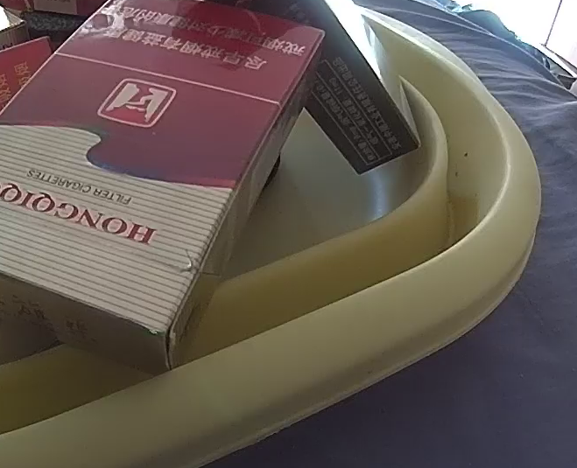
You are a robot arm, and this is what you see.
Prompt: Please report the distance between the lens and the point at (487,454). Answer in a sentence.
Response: The point at (487,454) appears at a camera distance of 113 mm.

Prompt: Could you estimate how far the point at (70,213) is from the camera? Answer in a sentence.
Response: The point at (70,213) is at a depth of 83 mm.

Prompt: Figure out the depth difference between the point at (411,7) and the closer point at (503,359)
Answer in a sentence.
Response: From the camera, the point at (411,7) is more distant than the point at (503,359) by 253 mm.

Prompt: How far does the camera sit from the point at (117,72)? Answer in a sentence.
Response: The distance from the camera to the point at (117,72) comes out to 107 mm.

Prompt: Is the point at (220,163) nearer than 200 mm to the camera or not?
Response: yes

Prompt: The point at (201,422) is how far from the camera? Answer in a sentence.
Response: The distance from the camera to the point at (201,422) is 73 mm.

